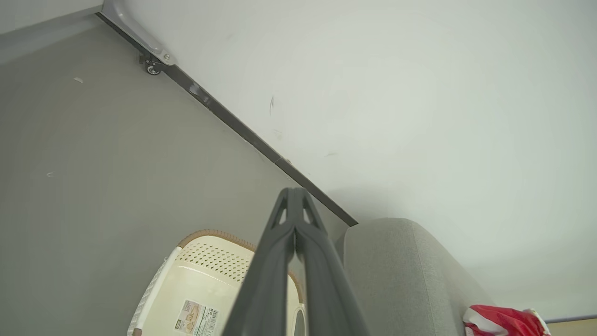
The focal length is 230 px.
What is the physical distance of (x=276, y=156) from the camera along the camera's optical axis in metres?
0.91

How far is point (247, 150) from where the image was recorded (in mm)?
849

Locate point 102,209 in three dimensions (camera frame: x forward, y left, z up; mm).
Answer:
(458, 407, -67)

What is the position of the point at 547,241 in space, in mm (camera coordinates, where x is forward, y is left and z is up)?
(933, -1096, -280)

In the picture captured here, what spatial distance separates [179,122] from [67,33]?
1.129 feet

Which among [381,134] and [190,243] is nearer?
[190,243]

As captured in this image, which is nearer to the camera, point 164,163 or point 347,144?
point 164,163

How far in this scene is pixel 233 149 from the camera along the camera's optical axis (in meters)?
0.80

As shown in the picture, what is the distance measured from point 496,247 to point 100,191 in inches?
58.50

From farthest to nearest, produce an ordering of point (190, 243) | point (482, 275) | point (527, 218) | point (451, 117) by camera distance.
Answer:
point (482, 275), point (527, 218), point (451, 117), point (190, 243)

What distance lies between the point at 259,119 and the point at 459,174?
0.75 m

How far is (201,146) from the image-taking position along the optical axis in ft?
2.33

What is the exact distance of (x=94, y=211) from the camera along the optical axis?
1.465 ft

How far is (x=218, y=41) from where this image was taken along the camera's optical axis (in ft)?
2.16

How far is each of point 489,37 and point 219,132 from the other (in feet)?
2.67

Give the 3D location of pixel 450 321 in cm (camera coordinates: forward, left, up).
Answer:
(52.6, -36.6, -34.8)

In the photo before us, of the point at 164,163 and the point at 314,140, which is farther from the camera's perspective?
the point at 314,140

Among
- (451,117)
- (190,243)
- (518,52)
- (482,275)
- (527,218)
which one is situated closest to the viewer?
(190,243)

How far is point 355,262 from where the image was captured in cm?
73.2

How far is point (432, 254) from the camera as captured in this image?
65.2 cm

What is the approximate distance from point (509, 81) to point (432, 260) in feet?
1.75

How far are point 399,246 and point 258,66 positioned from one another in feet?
2.27

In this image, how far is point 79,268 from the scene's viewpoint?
391mm
